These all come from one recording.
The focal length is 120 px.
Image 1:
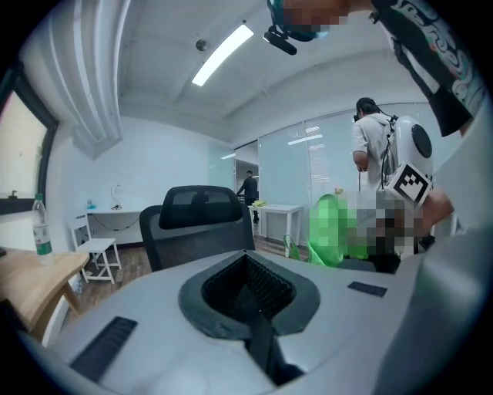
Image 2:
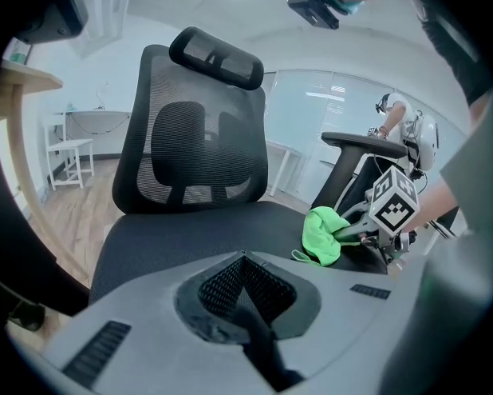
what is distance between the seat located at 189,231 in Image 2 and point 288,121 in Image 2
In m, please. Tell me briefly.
My estimate is 2.81 m.

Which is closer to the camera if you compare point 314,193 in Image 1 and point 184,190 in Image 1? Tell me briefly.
Point 184,190 in Image 1, I think.

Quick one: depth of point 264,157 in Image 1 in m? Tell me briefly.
It's 3.06 m away.

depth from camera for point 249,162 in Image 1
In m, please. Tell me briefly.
Its depth is about 3.62 m.

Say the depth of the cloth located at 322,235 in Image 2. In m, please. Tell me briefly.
0.21 m or so.

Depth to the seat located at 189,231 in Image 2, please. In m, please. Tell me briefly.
It's about 0.22 m away.

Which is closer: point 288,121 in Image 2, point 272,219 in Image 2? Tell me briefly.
point 272,219 in Image 2

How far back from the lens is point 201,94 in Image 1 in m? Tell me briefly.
Around 2.49 m.

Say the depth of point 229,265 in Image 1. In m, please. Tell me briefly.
Point 229,265 in Image 1 sits about 0.08 m away.

